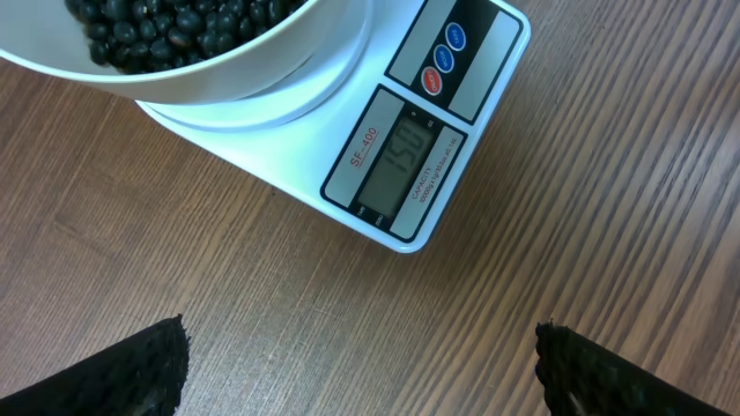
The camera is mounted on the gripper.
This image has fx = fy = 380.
What is the depth gap between the gripper fingertips and the white bowl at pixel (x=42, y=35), along the approach direction only? Tell me briefly.

Something like 3.7 inches.

What is the depth gap between the gripper fingertips and the display, along the approach direction only? Tell me briefly.

Something like 4.8 inches.

What is the depth gap between the gripper fingertips and the scale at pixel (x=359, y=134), along the approach direction only? Tell me briefly.

Something like 4.9 inches.

hand lined up w/ the display to within 0.4 inches? Return a boolean.

false

From the jaws, how far left or right is the white bowl? Tell me briefly.

5.2 inches left or so.

Q: in the end effector's frame, how should the end effector translate to align with the scale? Answer in a sentence.

Move 0.2 inches left and 0.8 inches up.

